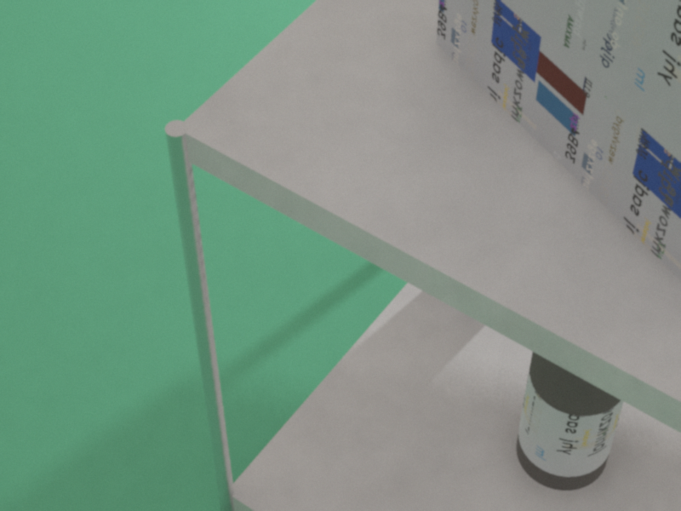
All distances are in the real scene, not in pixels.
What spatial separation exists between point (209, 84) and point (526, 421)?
0.372 meters

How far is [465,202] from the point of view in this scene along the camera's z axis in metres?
0.521

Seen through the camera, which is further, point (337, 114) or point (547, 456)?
point (547, 456)

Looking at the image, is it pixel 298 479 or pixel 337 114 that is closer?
pixel 337 114

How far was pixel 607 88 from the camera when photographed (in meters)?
0.483

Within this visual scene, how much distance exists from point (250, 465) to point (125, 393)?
9.8 centimetres

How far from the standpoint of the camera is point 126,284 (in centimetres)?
87.6

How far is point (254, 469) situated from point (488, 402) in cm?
13.9

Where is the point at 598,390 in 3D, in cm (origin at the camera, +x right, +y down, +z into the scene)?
(12.7, 6.7, 69.4)

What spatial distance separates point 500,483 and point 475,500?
0.018 m

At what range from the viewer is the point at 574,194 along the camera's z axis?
52.3 cm

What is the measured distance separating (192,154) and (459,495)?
0.298 metres

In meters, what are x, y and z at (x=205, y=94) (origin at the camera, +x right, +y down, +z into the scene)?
(-0.094, -0.112, 0.981)

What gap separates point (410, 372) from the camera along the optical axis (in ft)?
2.669

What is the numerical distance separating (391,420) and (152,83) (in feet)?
1.084

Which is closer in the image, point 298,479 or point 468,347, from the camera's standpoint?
point 298,479

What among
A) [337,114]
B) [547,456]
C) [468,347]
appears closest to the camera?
[337,114]

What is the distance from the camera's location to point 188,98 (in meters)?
0.979

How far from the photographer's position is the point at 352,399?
0.802m

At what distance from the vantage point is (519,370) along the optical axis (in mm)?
814

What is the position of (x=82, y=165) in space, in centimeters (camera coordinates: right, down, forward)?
(-17.2, -6.0, 93.9)

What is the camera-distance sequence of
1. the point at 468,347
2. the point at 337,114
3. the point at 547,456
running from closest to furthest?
the point at 337,114, the point at 547,456, the point at 468,347

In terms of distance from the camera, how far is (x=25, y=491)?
0.784m
